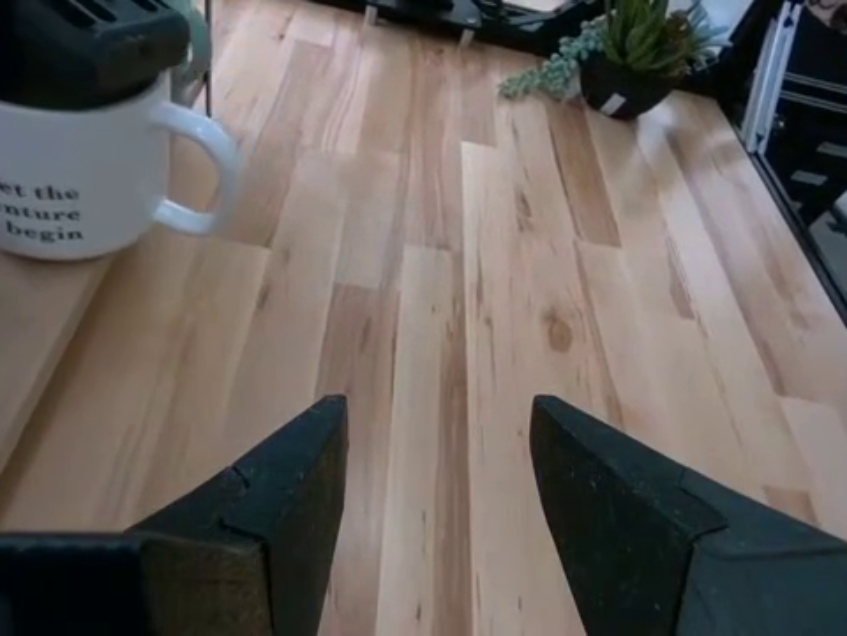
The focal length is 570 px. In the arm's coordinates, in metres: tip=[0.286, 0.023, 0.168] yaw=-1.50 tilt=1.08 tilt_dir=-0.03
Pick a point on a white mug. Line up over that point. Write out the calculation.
White mug: at (52, 175)
Spot straight below the gripper: below the picture
Offset right in the picture ≈ -0.140 m
Offset up in the picture ≈ 0.139 m
Picture right, in the arm's axes = (cos(yaw), sin(yaw)) = (cos(-1.50), sin(-1.50)) = (0.071, -0.997)
Picture up, in the arm's axes = (-sin(yaw), cos(yaw)) = (0.997, 0.071)
Move = offset right × picture right + offset up × picture up = -0.140 × (0.071, -0.997) + 0.139 × (0.997, 0.071) = (0.129, 0.149) m
New position = tip + move = (0.286, 0.023) + (0.129, 0.149) = (0.415, 0.172) m
Distance to move = √(0.129² + 0.149²) = 0.197 m
Lined up to begin with (within 0.02 m)? 0.197 ≥ 0.02, so no
